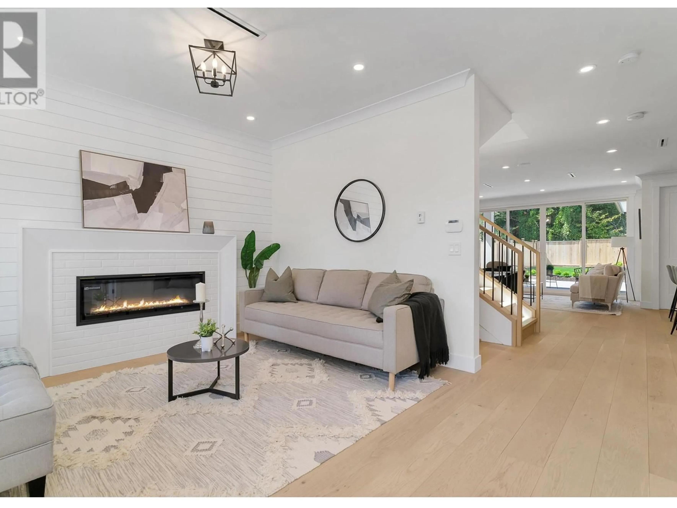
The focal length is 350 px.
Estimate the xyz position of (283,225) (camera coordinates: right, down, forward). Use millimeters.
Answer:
(-826, -423, 5094)

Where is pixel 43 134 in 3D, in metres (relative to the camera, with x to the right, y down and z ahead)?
(-2.76, -1.12, 3.14)

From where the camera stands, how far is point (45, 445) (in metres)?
1.47

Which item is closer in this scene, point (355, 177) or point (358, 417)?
point (358, 417)

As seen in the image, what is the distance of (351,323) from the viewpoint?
313 cm

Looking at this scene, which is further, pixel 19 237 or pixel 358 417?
pixel 19 237

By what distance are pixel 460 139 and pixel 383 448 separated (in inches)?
107

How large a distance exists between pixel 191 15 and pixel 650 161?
7564 millimetres

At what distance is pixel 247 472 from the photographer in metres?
1.74

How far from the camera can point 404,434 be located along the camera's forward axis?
2.15 meters

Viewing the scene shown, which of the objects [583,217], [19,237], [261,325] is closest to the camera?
[19,237]

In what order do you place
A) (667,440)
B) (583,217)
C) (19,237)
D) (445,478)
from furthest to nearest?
(583,217) → (19,237) → (667,440) → (445,478)

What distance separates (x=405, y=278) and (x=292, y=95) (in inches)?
89.1

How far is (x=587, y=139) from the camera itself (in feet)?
16.8

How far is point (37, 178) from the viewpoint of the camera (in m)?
3.10

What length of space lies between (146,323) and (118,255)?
804mm

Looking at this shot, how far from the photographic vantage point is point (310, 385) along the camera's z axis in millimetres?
2944

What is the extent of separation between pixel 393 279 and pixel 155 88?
10.0 feet

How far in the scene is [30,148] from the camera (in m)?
3.06

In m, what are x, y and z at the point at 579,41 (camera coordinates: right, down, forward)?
(1.87, -1.66, 2.75)

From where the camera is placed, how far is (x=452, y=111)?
11.0ft

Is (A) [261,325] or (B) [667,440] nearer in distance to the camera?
(B) [667,440]

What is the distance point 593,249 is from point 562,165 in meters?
3.69
